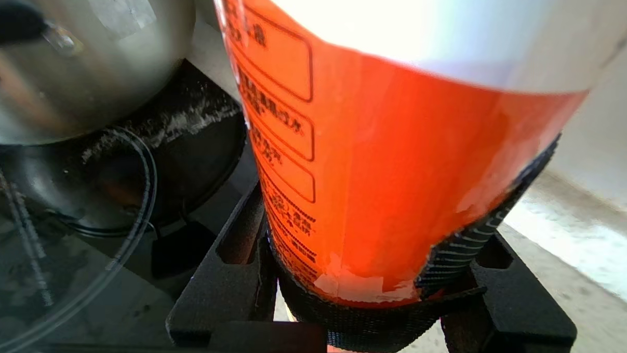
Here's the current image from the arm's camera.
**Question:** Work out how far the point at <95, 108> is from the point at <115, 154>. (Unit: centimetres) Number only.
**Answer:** 3.8

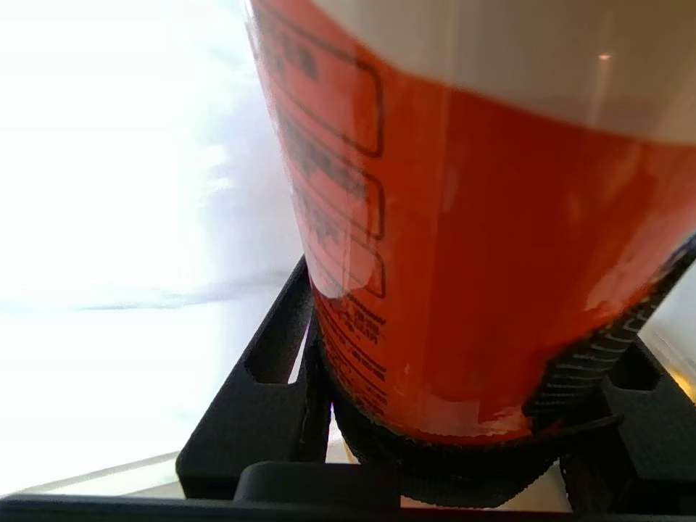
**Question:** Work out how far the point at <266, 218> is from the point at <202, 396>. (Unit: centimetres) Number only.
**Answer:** 21.8

